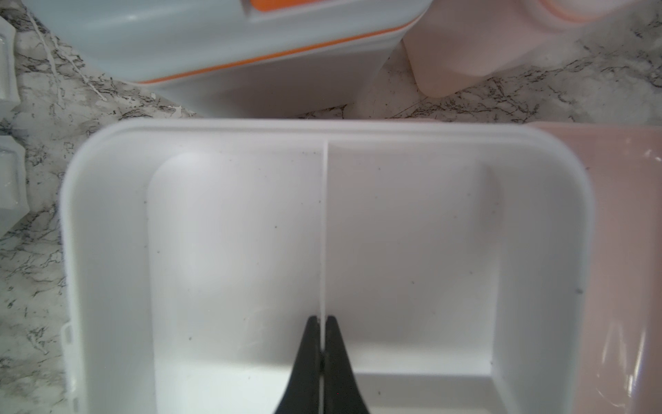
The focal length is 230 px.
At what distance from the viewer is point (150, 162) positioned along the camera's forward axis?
9.4 cm

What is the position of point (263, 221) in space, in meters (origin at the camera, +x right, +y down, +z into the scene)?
(-0.026, 0.008, 0.104)

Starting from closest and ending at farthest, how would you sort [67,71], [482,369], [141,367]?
[141,367]
[482,369]
[67,71]

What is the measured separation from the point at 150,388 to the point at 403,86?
27.6 centimetres

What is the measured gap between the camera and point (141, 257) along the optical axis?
0.10m

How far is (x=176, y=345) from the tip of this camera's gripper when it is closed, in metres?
0.07

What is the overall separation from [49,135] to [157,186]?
0.789 ft

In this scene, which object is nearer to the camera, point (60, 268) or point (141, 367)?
point (141, 367)

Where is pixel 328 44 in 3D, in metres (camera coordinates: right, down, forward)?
(0.003, -0.059, 0.094)

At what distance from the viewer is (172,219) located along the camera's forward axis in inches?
3.96

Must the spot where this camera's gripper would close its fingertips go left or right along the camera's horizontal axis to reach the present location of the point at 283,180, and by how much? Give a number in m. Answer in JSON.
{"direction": "left", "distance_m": 0.018}

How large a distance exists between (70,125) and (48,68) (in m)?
0.05

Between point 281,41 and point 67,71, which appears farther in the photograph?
point 67,71

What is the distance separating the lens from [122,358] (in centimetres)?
9.1

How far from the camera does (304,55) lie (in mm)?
99

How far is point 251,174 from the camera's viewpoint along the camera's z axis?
10.1cm

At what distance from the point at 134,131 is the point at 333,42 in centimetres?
8.1

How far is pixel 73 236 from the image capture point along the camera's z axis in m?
0.08

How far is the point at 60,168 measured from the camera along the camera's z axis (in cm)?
22.9

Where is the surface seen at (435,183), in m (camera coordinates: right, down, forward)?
(0.052, -0.007, 0.107)

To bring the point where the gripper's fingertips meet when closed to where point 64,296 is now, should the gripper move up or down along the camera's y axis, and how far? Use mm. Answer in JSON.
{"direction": "down", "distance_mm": 41}

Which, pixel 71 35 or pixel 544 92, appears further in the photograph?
pixel 544 92

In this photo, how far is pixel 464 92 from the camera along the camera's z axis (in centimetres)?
23.5

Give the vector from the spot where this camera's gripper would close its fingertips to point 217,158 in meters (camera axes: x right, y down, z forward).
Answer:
(-0.045, -0.067, 0.004)

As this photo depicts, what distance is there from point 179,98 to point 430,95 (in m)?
0.22

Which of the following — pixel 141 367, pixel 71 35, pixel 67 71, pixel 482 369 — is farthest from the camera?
pixel 67 71

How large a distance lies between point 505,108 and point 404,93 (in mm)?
107
